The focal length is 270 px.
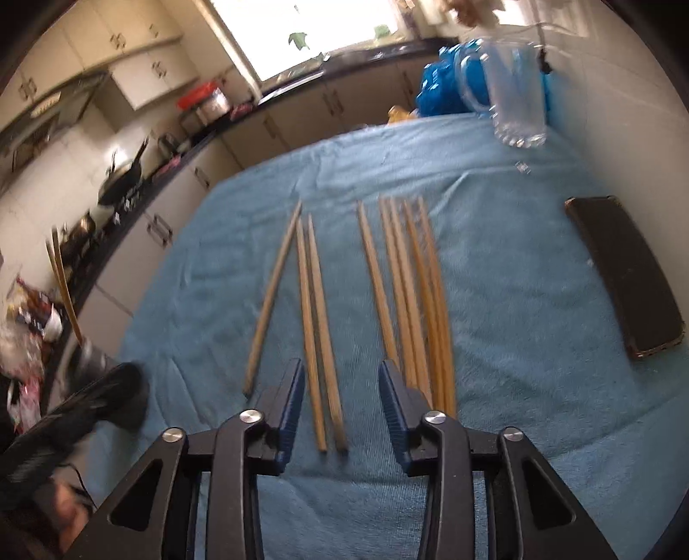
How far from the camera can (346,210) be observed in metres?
0.281

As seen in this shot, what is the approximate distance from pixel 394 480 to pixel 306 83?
148.6 cm

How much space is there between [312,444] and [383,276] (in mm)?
138

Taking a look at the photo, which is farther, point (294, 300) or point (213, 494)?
point (294, 300)

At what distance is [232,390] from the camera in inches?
7.97

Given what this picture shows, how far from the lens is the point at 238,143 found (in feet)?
4.360

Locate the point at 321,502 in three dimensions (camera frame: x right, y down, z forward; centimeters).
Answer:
(-1.2, 12.7, 12.8)

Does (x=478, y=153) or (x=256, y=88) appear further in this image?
(x=256, y=88)

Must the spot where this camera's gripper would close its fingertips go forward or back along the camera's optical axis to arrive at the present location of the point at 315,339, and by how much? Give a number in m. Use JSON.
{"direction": "forward", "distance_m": 0.073}

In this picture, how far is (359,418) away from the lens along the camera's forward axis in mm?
154

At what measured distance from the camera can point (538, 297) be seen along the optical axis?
14.9cm

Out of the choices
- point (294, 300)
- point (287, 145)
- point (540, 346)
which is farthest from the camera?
point (287, 145)

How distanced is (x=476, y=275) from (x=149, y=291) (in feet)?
1.599

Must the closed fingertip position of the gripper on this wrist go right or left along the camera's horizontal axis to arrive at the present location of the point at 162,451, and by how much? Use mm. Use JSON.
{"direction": "left", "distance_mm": 54}

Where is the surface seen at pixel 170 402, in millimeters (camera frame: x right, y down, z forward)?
(-176, 110, 219)

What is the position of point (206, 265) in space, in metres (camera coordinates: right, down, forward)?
(-0.188, -0.045, 0.339)

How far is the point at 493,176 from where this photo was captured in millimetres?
231

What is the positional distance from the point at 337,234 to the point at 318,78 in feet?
4.089

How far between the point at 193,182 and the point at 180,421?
1.320m

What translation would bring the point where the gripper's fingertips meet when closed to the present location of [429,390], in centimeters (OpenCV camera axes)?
(5.3, 2.0, 1.7)

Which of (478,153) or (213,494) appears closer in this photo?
(213,494)

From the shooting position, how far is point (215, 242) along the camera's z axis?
1.200ft

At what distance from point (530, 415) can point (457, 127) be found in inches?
15.64

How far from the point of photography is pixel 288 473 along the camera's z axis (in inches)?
5.75

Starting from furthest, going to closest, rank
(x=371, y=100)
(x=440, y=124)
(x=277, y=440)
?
1. (x=371, y=100)
2. (x=440, y=124)
3. (x=277, y=440)

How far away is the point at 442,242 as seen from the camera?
0.681ft

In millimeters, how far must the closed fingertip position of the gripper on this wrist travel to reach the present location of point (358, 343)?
59
